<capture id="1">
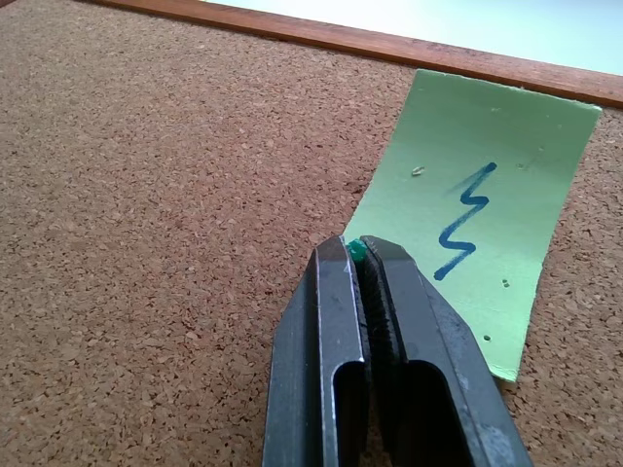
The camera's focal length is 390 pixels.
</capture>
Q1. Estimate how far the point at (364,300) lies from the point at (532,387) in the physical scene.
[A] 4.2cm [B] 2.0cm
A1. A

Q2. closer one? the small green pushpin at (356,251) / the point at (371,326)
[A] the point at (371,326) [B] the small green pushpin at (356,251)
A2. A

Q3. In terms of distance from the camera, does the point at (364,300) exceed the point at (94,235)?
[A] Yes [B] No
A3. B

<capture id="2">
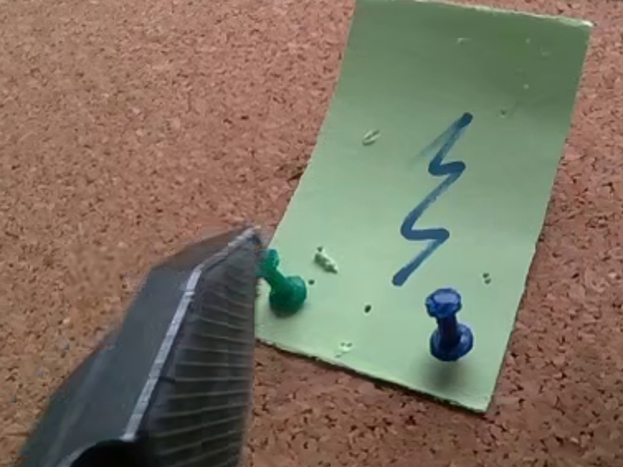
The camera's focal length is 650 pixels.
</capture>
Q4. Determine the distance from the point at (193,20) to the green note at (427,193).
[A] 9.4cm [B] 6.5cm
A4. A

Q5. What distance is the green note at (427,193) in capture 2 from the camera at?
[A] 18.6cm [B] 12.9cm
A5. B

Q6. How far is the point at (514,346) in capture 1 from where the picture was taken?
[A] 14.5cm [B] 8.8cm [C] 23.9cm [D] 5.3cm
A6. B

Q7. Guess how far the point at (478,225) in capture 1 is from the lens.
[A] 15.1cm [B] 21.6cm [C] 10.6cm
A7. C

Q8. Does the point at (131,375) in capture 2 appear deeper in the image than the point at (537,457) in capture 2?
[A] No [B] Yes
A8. A

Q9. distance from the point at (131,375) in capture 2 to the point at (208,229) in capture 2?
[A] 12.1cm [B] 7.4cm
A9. B

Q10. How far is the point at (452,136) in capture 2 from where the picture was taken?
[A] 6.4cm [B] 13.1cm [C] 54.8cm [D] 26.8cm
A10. B

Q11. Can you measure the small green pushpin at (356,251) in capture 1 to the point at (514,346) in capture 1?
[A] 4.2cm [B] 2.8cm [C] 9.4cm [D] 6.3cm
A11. A

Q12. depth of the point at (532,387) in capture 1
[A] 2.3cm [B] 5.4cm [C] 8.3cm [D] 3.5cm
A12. C

